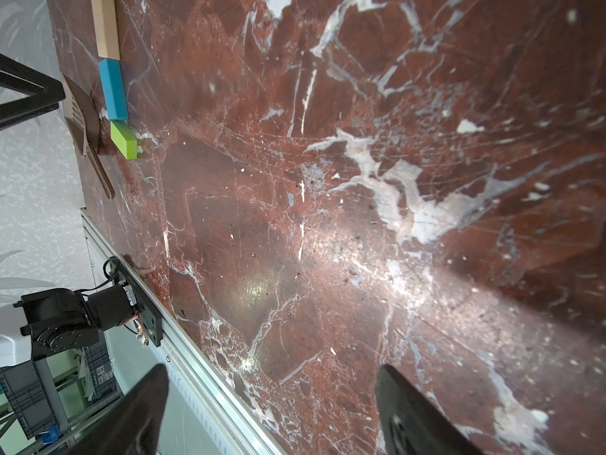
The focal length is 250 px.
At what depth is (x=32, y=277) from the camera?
0.534m

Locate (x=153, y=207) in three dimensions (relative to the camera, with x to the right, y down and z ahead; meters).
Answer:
(-0.196, -0.025, 0.310)

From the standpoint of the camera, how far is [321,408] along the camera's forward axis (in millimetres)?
204

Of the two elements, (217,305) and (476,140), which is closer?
(476,140)

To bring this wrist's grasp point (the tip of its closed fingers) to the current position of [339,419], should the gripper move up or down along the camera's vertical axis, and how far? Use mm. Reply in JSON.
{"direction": "down", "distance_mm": 82}

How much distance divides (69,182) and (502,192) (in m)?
0.763

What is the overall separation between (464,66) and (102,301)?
50.6 centimetres

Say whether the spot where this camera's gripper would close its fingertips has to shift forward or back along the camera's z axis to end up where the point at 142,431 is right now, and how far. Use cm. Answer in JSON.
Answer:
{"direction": "back", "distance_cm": 2.3}

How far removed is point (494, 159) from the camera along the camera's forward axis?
11.1 cm

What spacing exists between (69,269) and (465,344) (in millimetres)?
831

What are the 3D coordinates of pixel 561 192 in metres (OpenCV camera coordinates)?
(0.090, -0.012, 0.103)

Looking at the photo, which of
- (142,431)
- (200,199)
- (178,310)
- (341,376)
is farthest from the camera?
(178,310)

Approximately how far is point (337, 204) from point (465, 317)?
0.080 metres

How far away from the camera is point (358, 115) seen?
0.447ft

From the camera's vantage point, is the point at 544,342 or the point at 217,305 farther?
the point at 217,305

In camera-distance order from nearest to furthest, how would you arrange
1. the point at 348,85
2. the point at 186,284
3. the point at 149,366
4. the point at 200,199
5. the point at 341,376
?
the point at 348,85 → the point at 341,376 → the point at 200,199 → the point at 186,284 → the point at 149,366

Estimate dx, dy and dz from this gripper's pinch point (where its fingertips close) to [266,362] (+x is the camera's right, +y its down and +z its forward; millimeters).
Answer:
(-23, 66, 141)

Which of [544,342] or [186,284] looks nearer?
[544,342]

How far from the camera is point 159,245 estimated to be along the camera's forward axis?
325 millimetres

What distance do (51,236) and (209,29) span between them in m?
0.663

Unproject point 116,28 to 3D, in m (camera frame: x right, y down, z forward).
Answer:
(-0.208, -0.207, 0.260)

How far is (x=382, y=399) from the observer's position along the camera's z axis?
0.310 feet

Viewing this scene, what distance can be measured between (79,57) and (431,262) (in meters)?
0.528

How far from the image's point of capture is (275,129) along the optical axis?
6.62 inches

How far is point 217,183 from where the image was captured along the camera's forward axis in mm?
219

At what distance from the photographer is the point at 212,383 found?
1.042 feet

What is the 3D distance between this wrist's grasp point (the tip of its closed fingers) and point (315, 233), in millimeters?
91
